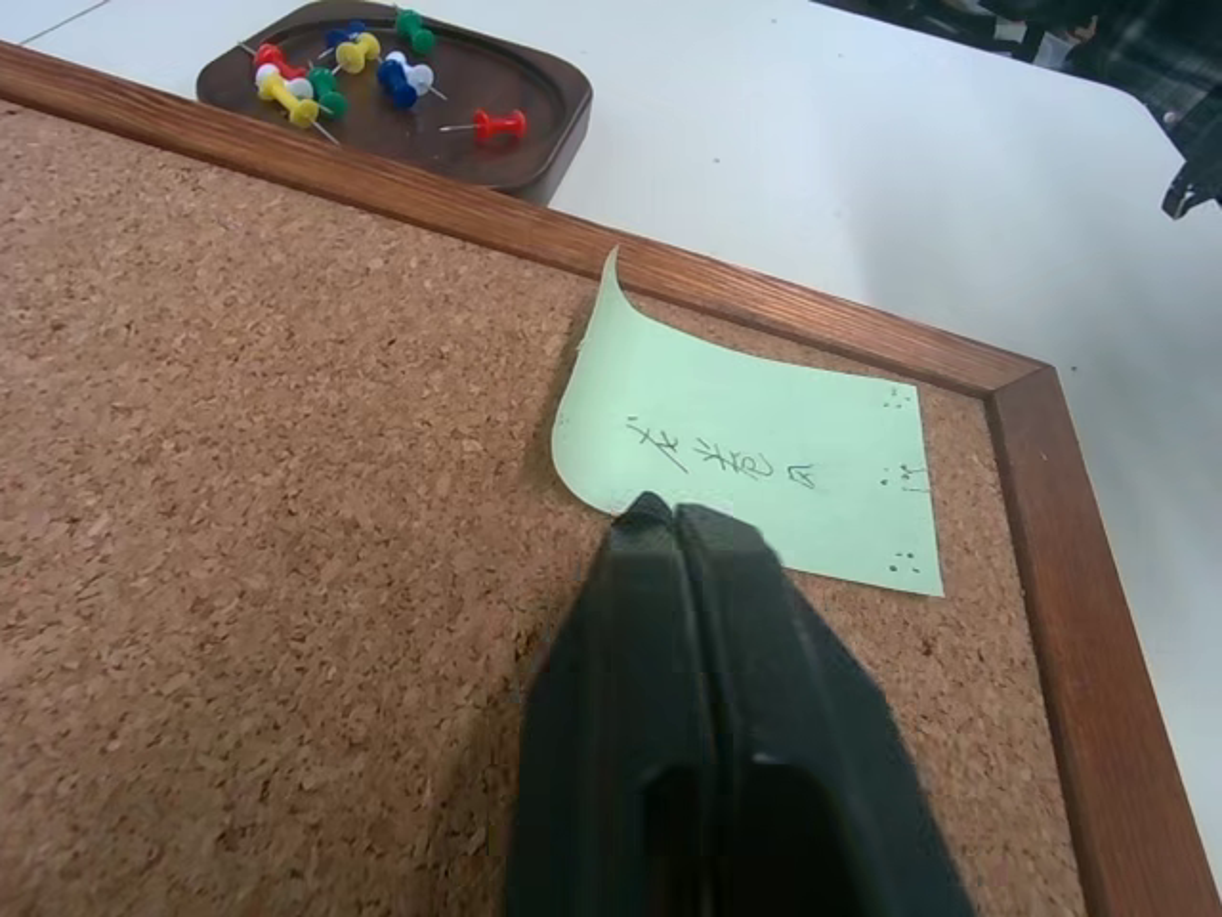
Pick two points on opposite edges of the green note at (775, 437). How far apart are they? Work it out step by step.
True span ≈ 6.8 cm
Edge pixels: (573, 370), (930, 489)
Apparent span = √((930 - 573)² + (489 - 370)²) = 376 px
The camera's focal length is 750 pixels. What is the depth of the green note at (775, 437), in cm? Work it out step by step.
Depth = focal length × true span / apparent span = 750 × 6.8 / 376 = 13.6 cm
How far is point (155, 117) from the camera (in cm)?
15.8
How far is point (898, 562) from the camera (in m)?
0.123
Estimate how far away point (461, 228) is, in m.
0.157
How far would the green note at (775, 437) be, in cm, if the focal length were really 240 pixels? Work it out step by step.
Depth = focal length × true span / apparent span = 240 × 6.8 / 376 = 4.3 cm
